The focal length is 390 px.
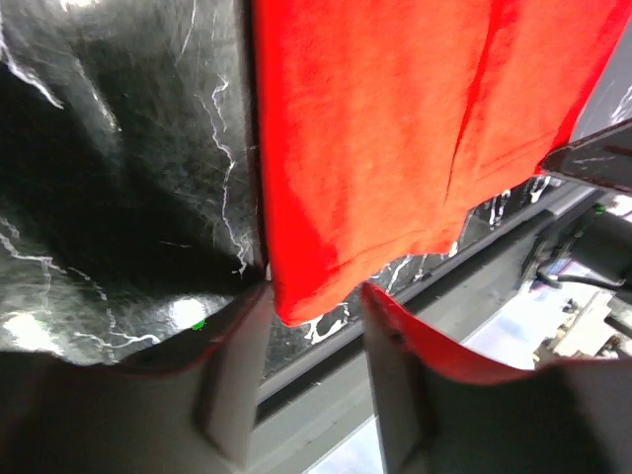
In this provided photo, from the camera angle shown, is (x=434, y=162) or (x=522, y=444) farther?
(x=434, y=162)

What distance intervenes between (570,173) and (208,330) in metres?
0.253

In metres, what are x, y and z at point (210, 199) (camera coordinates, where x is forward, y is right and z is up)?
(0.114, -0.032, 0.012)

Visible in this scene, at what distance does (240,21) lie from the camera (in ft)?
0.300

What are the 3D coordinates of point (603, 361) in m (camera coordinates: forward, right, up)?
(0.033, 0.025, -0.011)

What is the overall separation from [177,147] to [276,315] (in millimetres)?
91

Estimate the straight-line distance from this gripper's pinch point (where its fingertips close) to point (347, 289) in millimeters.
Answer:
29

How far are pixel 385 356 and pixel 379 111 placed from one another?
8.3cm

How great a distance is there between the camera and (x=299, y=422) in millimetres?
244

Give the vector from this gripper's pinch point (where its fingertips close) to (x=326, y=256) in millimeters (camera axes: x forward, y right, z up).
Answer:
(3, 5, 13)

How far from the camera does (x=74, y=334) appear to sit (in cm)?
10.9

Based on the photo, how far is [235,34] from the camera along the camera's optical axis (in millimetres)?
92

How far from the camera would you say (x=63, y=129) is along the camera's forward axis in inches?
3.19

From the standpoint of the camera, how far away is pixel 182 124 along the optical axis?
0.096 m

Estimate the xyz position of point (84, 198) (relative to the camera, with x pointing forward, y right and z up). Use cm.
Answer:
(9.1, -5.6, 1.0)

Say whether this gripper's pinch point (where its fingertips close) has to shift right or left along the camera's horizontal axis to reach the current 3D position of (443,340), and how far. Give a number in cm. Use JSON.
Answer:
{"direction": "right", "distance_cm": 3.1}

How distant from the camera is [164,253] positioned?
114 mm

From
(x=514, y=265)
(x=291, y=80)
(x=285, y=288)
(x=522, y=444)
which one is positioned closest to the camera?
(x=522, y=444)

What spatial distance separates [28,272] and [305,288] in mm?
90

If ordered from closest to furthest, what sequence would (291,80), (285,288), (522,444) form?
(522,444) < (291,80) < (285,288)

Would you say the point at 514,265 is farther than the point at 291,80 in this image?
Yes

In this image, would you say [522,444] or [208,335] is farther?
[208,335]

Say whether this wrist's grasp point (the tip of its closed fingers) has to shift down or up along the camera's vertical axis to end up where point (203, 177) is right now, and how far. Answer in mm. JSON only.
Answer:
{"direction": "up", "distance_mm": 37}

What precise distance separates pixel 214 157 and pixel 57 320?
0.202 ft

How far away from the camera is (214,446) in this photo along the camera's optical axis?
0.227 feet

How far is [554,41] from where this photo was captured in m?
0.181

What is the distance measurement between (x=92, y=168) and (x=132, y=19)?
0.111 ft
